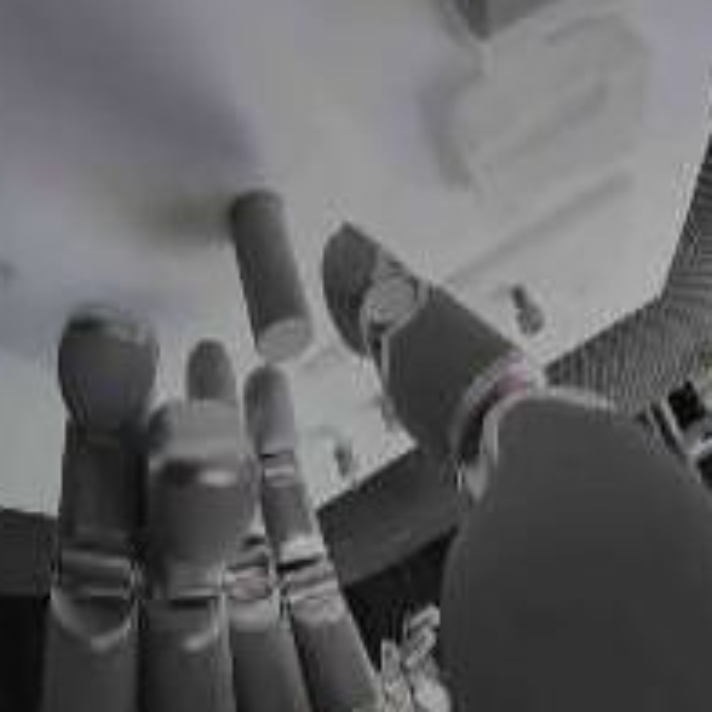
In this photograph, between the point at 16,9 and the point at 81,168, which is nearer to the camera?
the point at 16,9

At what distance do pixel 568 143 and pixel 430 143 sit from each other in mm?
61

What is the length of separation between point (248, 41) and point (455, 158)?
0.282 ft

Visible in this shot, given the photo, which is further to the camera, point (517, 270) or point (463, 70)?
point (517, 270)

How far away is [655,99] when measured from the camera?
171mm

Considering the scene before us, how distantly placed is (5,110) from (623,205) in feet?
0.806

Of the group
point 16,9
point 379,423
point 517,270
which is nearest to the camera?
point 16,9

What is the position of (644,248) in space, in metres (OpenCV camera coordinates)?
(0.174, -0.058, 0.266)

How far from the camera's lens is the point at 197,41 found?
0.103 m

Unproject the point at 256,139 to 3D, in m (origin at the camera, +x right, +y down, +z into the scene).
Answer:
(-0.027, -0.048, 0.130)

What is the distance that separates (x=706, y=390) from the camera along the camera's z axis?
5.252 feet

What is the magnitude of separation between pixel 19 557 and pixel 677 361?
0.656 m

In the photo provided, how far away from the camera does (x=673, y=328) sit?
0.418 m

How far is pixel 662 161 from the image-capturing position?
206 mm

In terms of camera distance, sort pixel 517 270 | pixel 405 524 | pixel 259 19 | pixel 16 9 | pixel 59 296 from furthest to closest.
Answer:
pixel 405 524
pixel 517 270
pixel 59 296
pixel 259 19
pixel 16 9

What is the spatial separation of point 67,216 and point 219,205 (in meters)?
0.042

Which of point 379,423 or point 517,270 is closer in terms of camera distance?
point 517,270

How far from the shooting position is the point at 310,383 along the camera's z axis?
24.7 cm

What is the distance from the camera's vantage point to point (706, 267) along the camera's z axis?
33.4 cm

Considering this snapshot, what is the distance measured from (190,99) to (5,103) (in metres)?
0.044

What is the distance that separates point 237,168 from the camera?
0.434 ft

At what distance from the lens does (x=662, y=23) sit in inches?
5.65

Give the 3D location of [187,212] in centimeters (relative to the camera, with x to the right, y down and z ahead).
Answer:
(-4.8, -3.3, 13.4)
